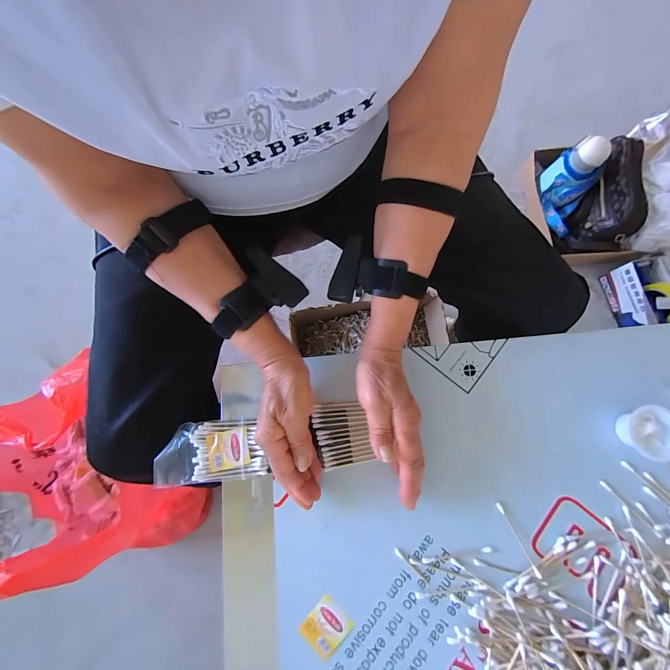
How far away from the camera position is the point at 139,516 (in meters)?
0.522

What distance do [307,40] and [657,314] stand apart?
0.958m

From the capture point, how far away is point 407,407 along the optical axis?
0.908 feet

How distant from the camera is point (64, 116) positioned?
0.502 feet

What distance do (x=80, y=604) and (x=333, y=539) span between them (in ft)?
2.752

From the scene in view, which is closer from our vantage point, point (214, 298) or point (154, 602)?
point (214, 298)

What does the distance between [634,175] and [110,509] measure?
4.603ft

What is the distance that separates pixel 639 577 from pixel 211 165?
52.5cm

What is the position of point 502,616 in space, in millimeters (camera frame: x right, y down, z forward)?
(163, 275, 297)

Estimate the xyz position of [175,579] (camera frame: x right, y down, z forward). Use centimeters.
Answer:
(-39.6, 60.7, 75.5)

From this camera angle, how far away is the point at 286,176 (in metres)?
0.286

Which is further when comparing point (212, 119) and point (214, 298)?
point (214, 298)

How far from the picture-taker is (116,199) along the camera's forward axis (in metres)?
0.227

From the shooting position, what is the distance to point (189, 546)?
780 mm

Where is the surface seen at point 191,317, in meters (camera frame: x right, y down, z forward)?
(-0.176, -0.022, 0.373)

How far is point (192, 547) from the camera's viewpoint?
30.80 inches

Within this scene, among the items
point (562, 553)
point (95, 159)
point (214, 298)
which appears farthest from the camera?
point (562, 553)

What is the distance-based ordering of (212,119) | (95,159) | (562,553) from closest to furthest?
(212,119) → (95,159) → (562,553)

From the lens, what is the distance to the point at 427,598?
31.1cm

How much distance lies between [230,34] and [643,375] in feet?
1.637

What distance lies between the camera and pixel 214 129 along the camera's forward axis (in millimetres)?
175

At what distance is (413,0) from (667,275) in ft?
3.185

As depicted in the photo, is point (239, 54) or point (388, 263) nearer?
point (239, 54)
